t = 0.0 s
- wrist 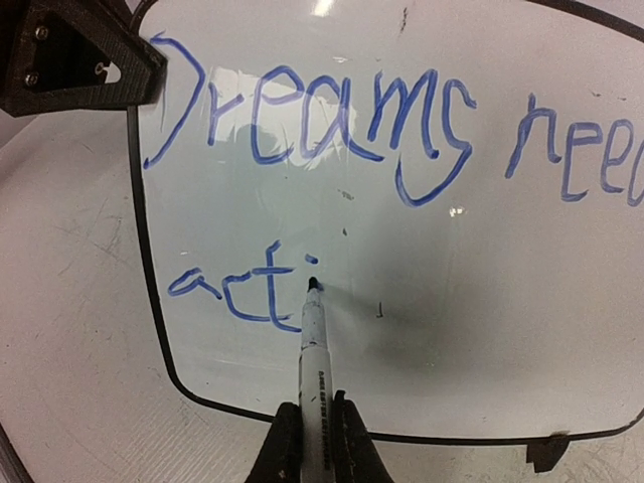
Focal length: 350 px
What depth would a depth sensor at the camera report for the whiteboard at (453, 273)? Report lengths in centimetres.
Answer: 12.1
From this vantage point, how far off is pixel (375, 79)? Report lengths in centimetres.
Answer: 10.2
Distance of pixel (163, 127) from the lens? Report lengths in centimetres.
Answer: 12.1
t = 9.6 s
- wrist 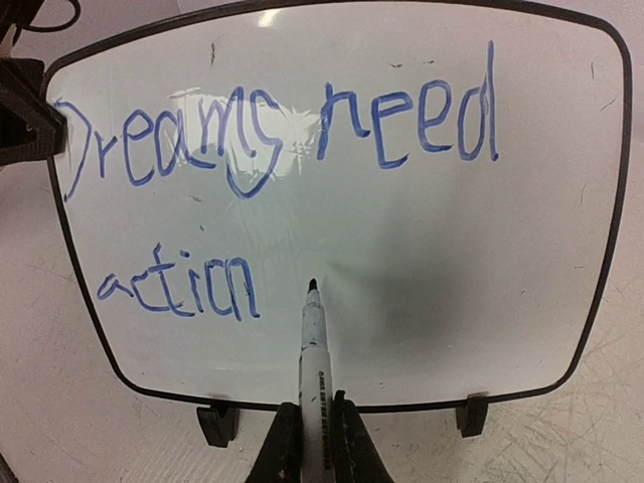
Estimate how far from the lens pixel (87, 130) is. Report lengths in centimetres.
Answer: 13.8
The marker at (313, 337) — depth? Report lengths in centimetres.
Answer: 11.1
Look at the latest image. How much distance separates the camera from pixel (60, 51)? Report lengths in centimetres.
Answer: 46.8
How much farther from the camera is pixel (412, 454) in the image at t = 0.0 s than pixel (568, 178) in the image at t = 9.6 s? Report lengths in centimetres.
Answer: 5.2
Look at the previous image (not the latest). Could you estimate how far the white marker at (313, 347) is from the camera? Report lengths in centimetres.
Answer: 10.6
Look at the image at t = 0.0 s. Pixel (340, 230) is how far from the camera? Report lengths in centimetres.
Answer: 12.4
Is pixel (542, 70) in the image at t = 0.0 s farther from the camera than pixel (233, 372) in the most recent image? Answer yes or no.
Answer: no
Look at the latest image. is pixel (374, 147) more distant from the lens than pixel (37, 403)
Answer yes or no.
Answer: no
